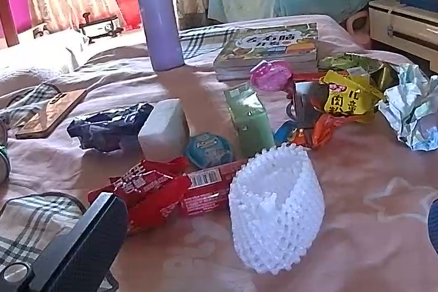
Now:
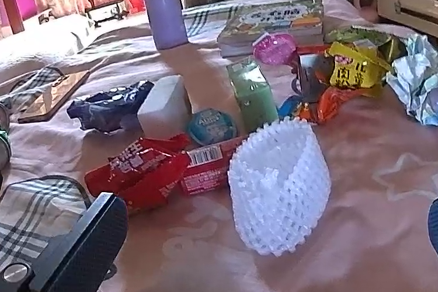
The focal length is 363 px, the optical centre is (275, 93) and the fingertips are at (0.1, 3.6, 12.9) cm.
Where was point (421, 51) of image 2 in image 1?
[412, 80]
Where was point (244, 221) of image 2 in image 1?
[243, 241]
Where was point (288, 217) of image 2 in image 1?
[285, 238]
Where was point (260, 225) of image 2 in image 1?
[258, 245]
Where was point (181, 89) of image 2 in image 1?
[180, 112]
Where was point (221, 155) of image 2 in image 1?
[219, 178]
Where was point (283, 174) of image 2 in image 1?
[281, 198]
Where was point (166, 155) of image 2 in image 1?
[168, 177]
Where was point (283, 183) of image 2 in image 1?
[281, 206]
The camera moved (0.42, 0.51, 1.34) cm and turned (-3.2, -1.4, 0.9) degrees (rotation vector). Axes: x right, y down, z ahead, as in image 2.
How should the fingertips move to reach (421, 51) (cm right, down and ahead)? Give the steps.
Same point in image 1: (412, 80)
Lens distortion: too large to triangulate
Depth by eye ≈ 30.6 cm
Right of the camera ≈ 13.2 cm
Down from the camera ≈ -3.7 cm
From the fingertips = (right, down, depth) - fingertips = (13.2, -3.7, 30.6) - (0.1, 3.6, 12.9) = (13.1, -7.3, 17.7) cm
Would the fingertips close on that exact spot? no
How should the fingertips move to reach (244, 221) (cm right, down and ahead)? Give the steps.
Same point in image 1: (243, 241)
Lens distortion: too large to triangulate
Depth by eye ≈ 20.0 cm
Right of the camera ≈ -1.8 cm
Down from the camera ≈ 7.4 cm
From the fingertips = (right, down, depth) - fingertips = (-1.8, 7.4, 20.0) - (0.1, 3.6, 12.9) = (-1.9, 3.8, 7.1) cm
Would the fingertips close on that exact spot? no
